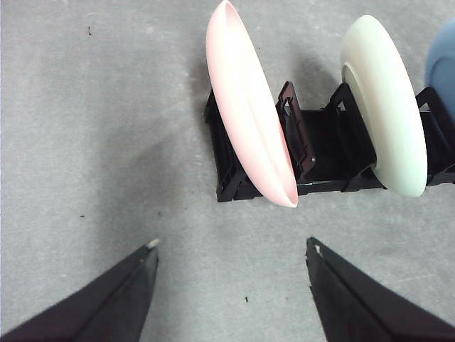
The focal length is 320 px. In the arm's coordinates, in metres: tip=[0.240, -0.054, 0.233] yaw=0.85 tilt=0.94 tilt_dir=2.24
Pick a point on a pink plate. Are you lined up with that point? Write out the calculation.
Pink plate: at (244, 97)
Spot straight below the gripper: (182, 322)
Gap right in the picture ≈ 0.020 m
Gap up in the picture ≈ 0.128 m
Picture right, in the arm's axes = (cos(yaw), sin(yaw)) = (cos(0.85), sin(0.85)) = (0.660, 0.751)
Picture up, in the arm's axes = (-sin(yaw), cos(yaw)) = (-0.751, 0.660)
Move = gap right × picture right + gap up × picture up = 0.020 × (0.660, 0.751) + 0.128 × (-0.751, 0.660) = (-0.083, 0.100) m
Target = tip + move = (0.240, -0.054) + (-0.083, 0.100) = (0.157, 0.046) m
Distance to move = √((-0.083)² + 0.100²) = 0.130 m
Lined up (within 0.02 m)? 0.130 ≥ 0.02, so no
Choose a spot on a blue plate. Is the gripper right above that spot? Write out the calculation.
Blue plate: at (439, 68)
Spot straight below the gripper: (182, 322)
Gap right in the picture ≈ 0.288 m
Gap up in the picture ≈ 0.281 m
Picture right, in the arm's axes = (cos(yaw), sin(yaw)) = (cos(0.85), sin(0.85)) = (0.660, 0.751)
Picture up, in the arm's axes = (-sin(yaw), cos(yaw)) = (-0.751, 0.660)
Move = gap right × picture right + gap up × picture up = 0.288 × (0.660, 0.751) + 0.281 × (-0.751, 0.660) = (-0.021, 0.402) m
Target = tip + move = (0.240, -0.054) + (-0.021, 0.402) = (0.219, 0.348) m
Distance to move = √((-0.021)² + 0.402²) = 0.403 m
Lined up (within 0.02 m)? 0.403 ≥ 0.02, so no
